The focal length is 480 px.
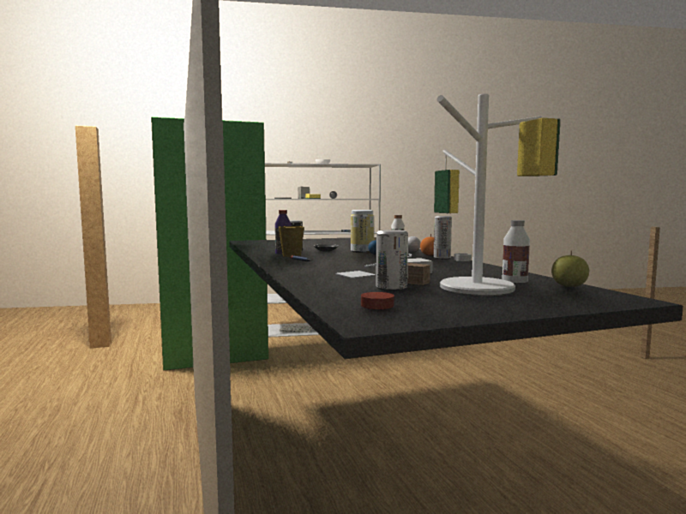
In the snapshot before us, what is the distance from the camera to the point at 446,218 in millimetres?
1472

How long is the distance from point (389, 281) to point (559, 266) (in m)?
0.365

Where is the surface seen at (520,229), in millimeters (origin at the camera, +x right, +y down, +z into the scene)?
(401, -63, 1077)

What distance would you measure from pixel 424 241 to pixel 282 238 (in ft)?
1.520

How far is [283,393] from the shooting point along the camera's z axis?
220.8 centimetres

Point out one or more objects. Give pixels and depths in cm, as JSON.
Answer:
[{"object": "cup", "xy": [291, 240], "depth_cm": 154.0}, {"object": "bottle", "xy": [516, 254], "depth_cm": 107.2}, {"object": "can", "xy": [392, 259], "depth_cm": 97.3}, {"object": "jar", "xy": [362, 230], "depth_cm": 165.7}]

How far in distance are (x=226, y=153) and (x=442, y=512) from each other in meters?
1.902

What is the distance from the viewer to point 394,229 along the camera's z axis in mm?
1813

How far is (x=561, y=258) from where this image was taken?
102.2 centimetres

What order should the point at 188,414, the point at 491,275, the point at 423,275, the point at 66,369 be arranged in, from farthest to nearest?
the point at 66,369 > the point at 188,414 > the point at 491,275 > the point at 423,275

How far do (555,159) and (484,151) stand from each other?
0.135 metres

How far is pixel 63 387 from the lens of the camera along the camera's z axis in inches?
89.67

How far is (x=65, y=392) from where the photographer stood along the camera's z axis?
7.275 feet

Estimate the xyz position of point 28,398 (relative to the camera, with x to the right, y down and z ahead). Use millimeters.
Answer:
(-1416, 639, 2151)

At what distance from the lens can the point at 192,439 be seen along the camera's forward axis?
178.5cm

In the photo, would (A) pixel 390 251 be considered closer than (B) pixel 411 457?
Yes

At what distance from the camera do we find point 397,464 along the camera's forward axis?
1.619 metres

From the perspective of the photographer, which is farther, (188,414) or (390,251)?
(188,414)
